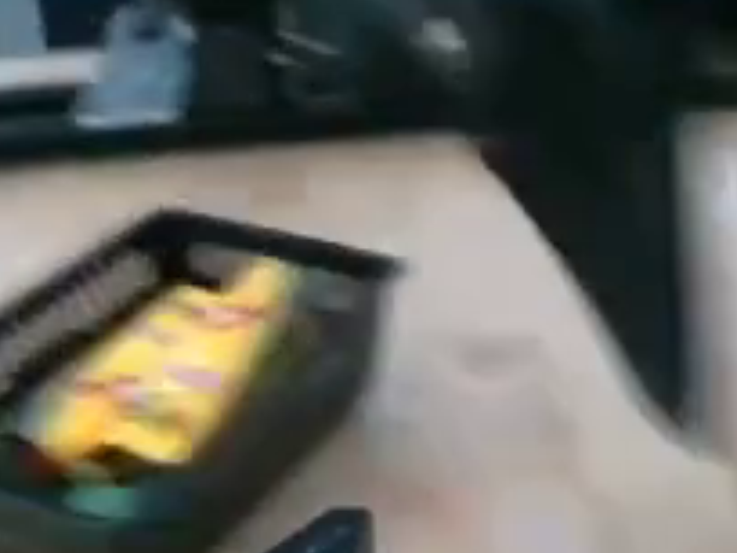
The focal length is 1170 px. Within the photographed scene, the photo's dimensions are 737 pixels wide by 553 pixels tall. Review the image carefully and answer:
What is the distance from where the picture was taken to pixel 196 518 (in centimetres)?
34.6

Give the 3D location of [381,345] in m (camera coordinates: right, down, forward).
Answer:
(0.006, 0.027, 0.456)

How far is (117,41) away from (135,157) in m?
0.12

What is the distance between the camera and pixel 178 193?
1.938ft

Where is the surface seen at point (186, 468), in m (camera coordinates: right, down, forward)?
(-0.051, 0.054, 0.335)

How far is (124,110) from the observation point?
2.077 feet

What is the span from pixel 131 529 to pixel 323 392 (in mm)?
86

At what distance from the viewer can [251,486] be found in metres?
0.37

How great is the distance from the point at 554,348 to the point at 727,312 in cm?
7.4

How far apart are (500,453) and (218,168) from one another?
278mm

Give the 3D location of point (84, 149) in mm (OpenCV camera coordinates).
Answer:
(-145, -65, 630)

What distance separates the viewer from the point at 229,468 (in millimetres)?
350

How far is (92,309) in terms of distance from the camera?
42.9cm

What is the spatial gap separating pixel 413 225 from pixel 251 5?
15.9cm

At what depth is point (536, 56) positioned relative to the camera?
21.7 centimetres

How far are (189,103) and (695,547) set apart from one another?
389 millimetres

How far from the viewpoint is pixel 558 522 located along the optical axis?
35.7 centimetres

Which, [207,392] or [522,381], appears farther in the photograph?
[522,381]

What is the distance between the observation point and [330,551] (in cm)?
9.4
